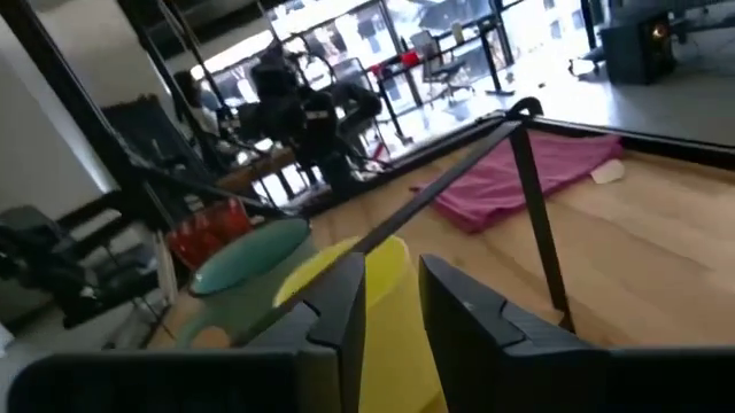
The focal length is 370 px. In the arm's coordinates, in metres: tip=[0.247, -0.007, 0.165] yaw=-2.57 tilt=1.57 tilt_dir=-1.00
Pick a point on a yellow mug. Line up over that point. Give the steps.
Yellow mug: pixel (385, 309)
Spot straight below the gripper: below the picture
Gap right in the picture ≈ -0.024 m
Gap up in the picture ≈ 0.063 m
Picture right, in the arm's axes = (cos(yaw), sin(yaw)) = (cos(-2.57), sin(-2.57)) = (-0.841, -0.541)
Picture up, in the arm's axes = (-sin(yaw), cos(yaw)) = (0.541, -0.841)
Move = gap right × picture right + gap up × picture up = -0.024 × (-0.841, -0.541) + 0.063 × (0.541, -0.841) = (0.054, -0.040) m
Goal = tip + move = (0.247, -0.007) + (0.054, -0.040) = (0.301, -0.047) m
Distance to move = √(0.054² + (-0.040)²) = 0.067 m
Lined up before the move (within 0.02 m)? 0.067 ≥ 0.02, so no
